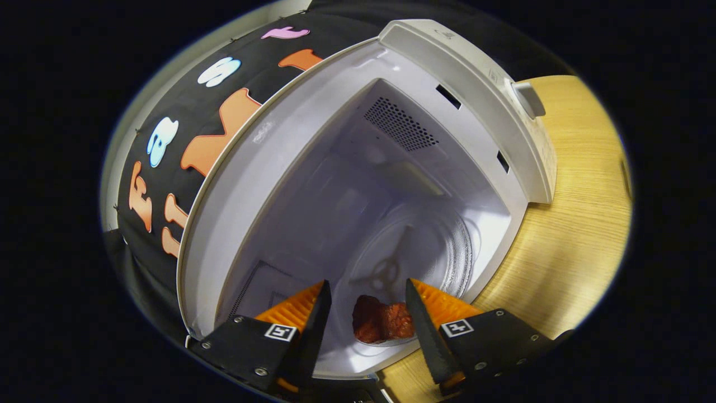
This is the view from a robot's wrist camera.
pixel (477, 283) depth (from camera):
15 cm
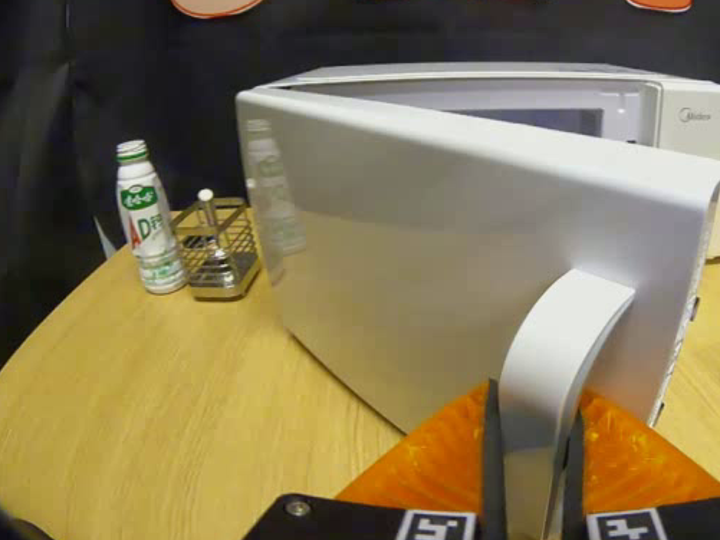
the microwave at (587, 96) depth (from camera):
30 cm
